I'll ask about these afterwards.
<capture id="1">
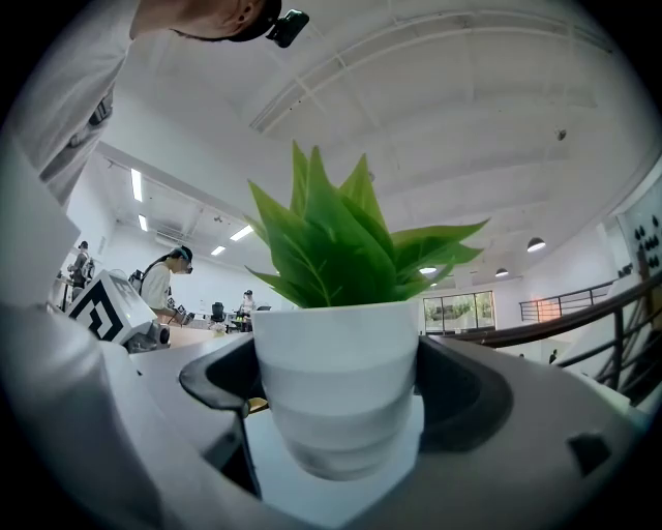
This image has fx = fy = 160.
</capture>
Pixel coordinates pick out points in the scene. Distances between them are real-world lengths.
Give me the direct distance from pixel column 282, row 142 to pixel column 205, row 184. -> 4.8 ft
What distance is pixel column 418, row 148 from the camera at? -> 7.0 ft
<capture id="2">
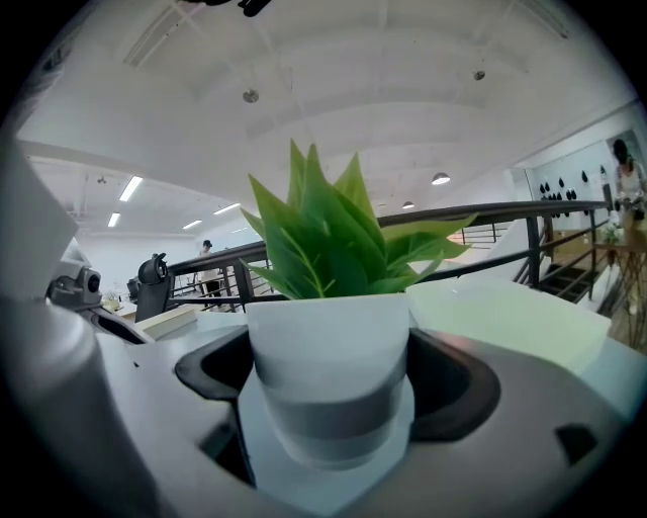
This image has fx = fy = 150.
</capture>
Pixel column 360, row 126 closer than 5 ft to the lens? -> No
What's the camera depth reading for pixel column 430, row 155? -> 12.2 ft
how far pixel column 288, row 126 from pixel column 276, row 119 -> 1.1 ft
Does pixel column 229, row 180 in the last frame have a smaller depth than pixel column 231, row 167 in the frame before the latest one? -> No
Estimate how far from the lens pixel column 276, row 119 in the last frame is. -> 7.8 ft
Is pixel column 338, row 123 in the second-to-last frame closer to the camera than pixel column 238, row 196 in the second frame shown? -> Yes
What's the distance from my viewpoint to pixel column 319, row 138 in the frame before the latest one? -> 6.9 ft
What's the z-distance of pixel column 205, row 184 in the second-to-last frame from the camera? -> 4.0 ft
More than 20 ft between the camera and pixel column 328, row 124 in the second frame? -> No
